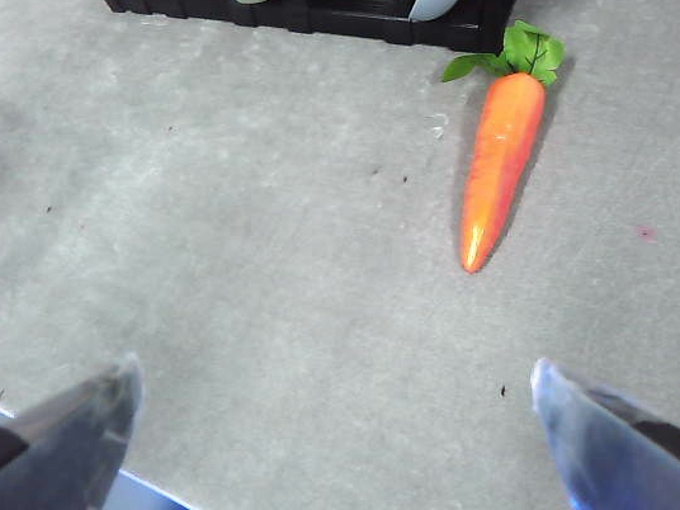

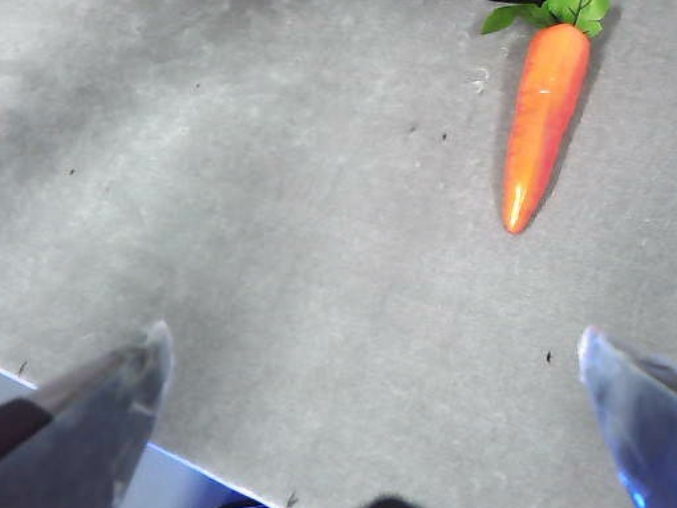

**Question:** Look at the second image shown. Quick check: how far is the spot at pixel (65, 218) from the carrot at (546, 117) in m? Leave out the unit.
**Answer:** 0.359

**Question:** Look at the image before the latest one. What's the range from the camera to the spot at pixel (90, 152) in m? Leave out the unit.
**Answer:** 0.502

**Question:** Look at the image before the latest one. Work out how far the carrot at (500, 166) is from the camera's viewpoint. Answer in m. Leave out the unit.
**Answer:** 0.368

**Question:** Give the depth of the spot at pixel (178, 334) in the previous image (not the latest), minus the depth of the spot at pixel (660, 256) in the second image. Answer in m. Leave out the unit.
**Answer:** 0.068

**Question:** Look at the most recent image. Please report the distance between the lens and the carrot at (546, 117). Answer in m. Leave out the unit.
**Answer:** 0.355

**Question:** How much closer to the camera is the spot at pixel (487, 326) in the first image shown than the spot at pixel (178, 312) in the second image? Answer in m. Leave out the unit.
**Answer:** 0.061

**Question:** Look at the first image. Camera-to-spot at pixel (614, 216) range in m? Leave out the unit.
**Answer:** 0.363

